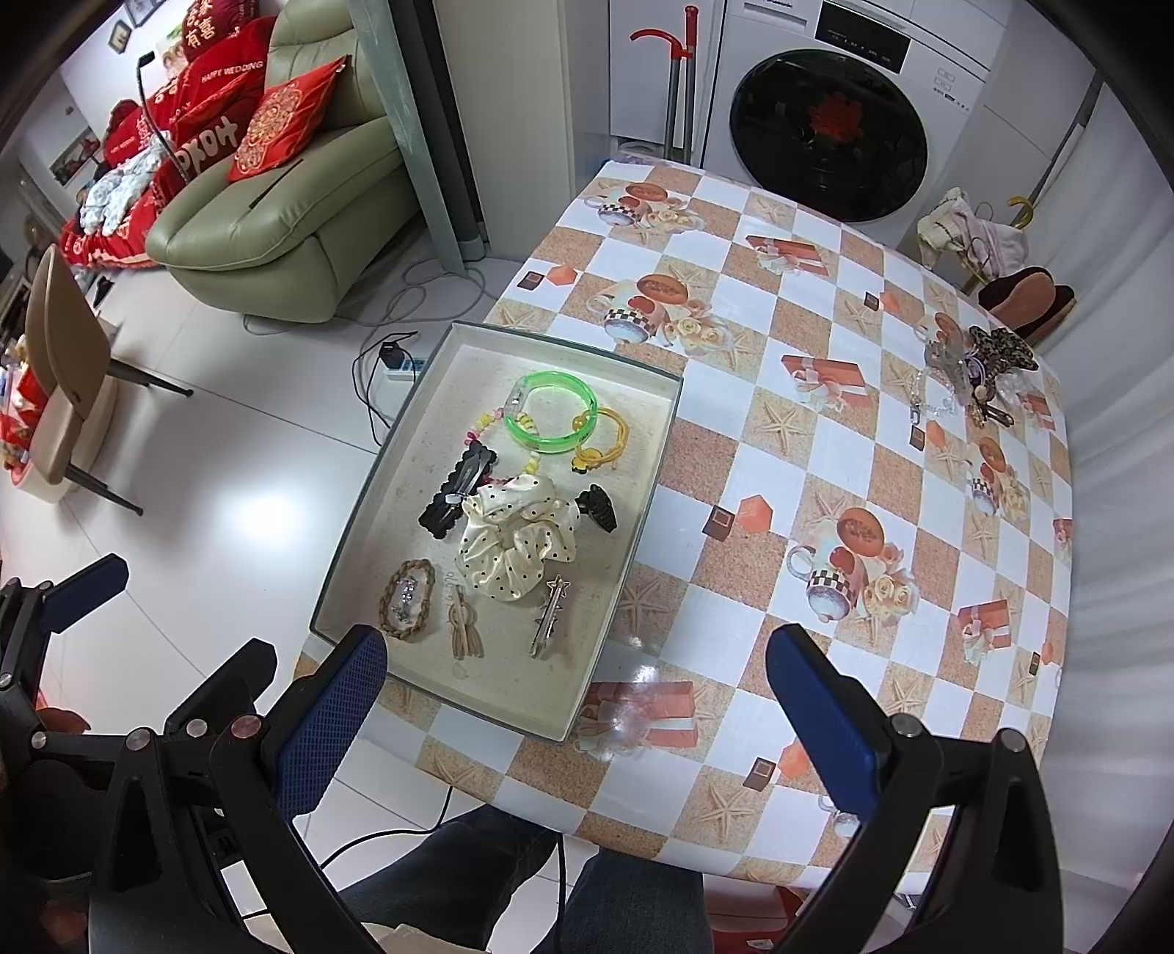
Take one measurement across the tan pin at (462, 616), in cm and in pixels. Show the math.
Real size ~ 5.6 cm
Opposite edges: (458, 584), (468, 657)
Apparent size = sqrt((468 - 458)**2 + (657 - 584)**2) = 74 px
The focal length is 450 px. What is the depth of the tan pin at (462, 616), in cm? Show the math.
Distance from the camera = focal length * real size / apparent size = 450 * 5.6 / 74 = 34.1 cm
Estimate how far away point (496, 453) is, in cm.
36.5
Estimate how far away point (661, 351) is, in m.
0.398
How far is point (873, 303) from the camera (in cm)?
41.3
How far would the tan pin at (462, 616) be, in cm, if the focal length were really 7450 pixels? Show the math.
Distance from the camera = focal length * real size / apparent size = 7450 * 5.6 / 74 = 563.8 cm
